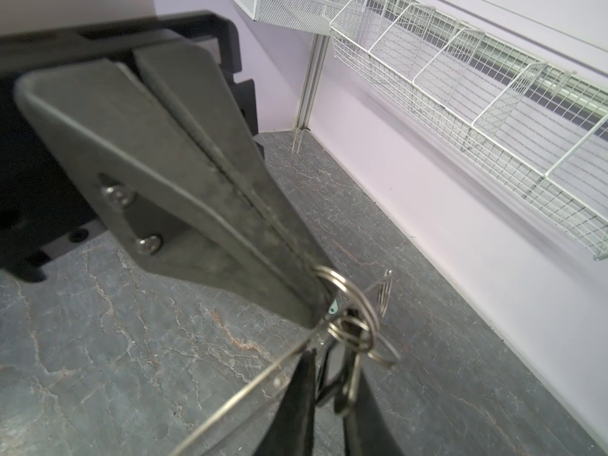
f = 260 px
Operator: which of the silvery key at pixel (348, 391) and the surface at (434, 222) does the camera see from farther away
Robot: I'd go with the surface at (434, 222).
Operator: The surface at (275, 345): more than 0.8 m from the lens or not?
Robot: Nope.
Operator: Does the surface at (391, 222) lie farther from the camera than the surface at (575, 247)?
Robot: Yep.
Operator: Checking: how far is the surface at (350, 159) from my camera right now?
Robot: The camera is 0.747 m from the surface at (350, 159).
